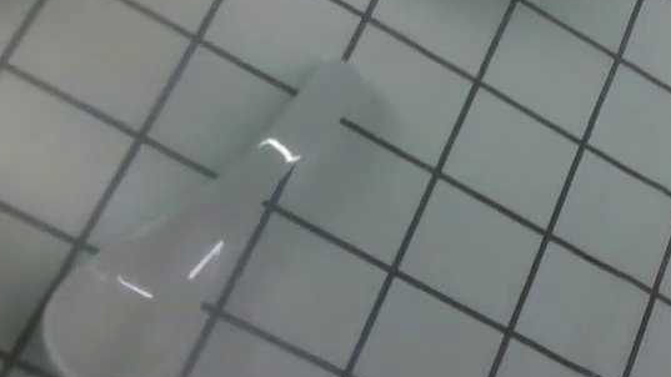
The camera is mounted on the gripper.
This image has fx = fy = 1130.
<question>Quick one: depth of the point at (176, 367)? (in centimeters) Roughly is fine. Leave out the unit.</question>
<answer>37</answer>
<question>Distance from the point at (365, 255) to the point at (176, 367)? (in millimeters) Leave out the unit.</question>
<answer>74</answer>
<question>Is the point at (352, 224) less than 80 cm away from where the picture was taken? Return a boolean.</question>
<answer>True</answer>
